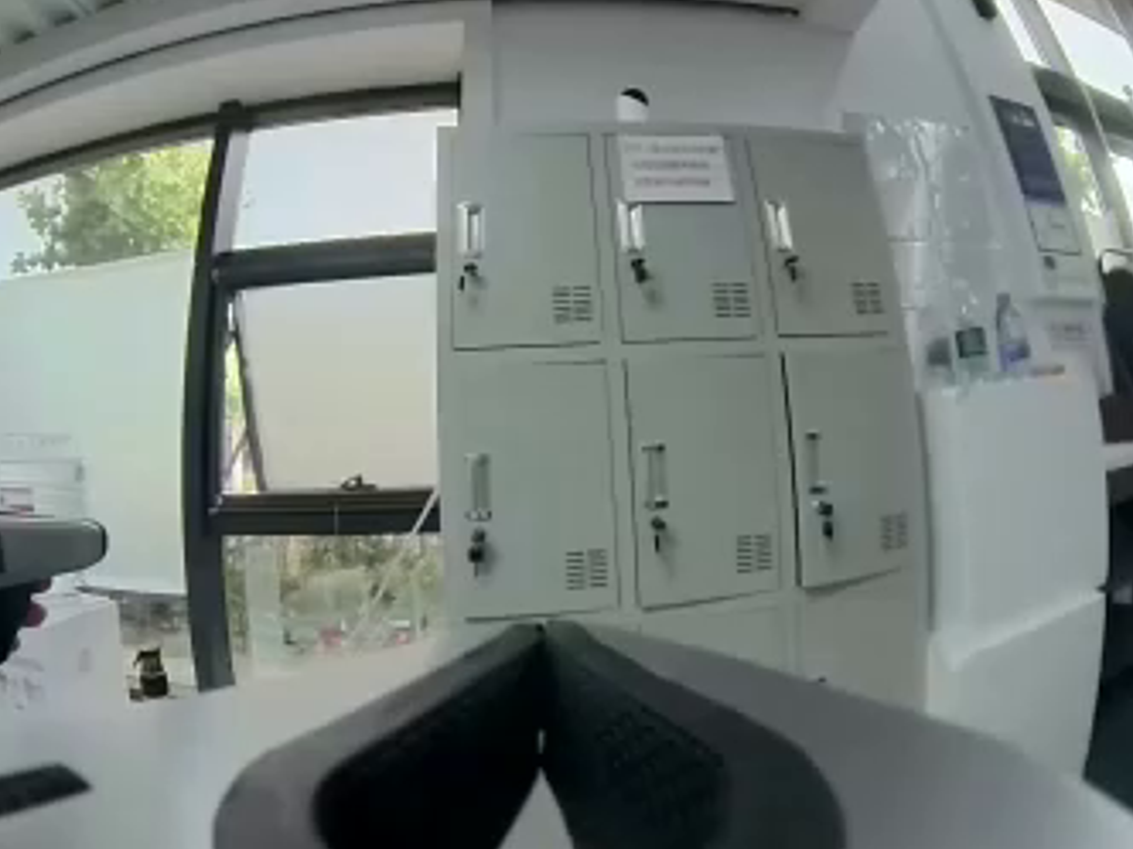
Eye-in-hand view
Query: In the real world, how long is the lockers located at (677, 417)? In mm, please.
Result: Lengthwise, the lockers located at (677, 417) comes in at around 442 millimetres.
